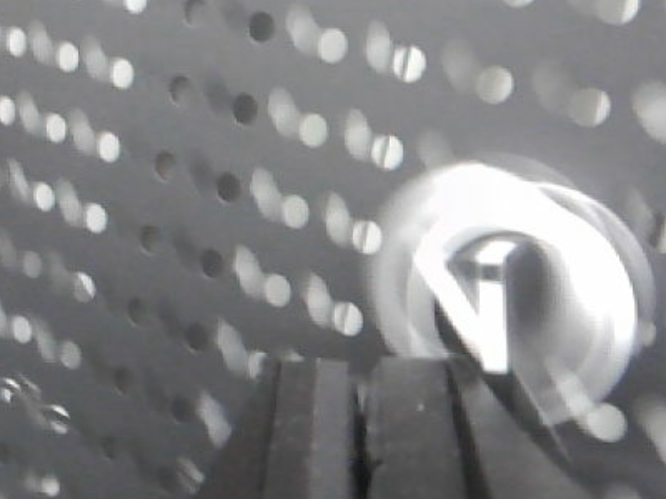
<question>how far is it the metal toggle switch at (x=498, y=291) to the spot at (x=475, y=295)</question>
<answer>0.6cm</answer>
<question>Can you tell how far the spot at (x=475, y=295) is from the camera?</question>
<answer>14.0cm</answer>
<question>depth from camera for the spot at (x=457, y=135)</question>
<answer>15.2cm</answer>
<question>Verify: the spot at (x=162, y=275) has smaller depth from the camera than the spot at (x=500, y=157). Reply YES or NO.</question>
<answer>NO</answer>
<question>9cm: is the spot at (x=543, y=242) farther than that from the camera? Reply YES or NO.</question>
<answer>YES</answer>
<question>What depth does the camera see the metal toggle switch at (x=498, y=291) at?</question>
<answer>13.4cm</answer>
